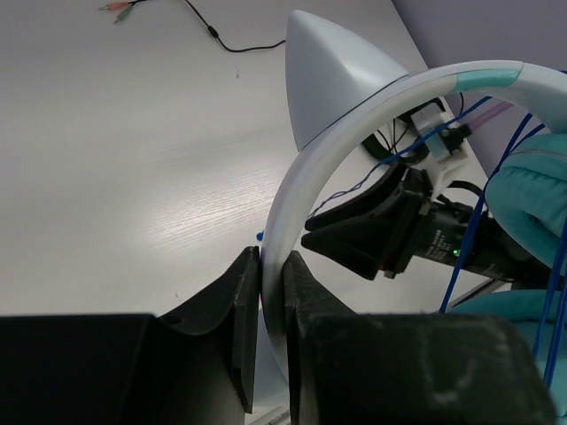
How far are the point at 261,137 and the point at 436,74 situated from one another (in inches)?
18.90

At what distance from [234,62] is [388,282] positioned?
46.4 centimetres

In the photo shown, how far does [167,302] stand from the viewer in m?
0.458

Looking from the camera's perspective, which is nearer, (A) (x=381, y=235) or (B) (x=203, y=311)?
(B) (x=203, y=311)

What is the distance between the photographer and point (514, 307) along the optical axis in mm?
181

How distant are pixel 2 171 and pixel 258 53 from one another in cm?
43.8

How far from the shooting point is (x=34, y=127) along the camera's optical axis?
1.522 ft

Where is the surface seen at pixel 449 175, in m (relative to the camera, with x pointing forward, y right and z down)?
(0.299, 0.142, -0.036)

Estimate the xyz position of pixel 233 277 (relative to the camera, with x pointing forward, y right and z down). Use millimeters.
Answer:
(108, -16, 19)

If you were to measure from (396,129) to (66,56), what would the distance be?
572 mm

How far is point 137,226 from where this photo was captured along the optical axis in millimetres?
473

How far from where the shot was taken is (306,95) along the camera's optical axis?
5.07 inches

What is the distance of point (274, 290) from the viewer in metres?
0.128

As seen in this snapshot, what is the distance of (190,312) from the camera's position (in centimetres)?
8.0

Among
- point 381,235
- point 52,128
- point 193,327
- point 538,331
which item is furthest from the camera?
point 52,128

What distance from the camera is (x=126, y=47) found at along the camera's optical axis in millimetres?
545

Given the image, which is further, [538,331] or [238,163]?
[238,163]

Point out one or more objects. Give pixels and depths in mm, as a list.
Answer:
- cups [532, 190]: 136 mm
- headband [301, 204]: 125 mm
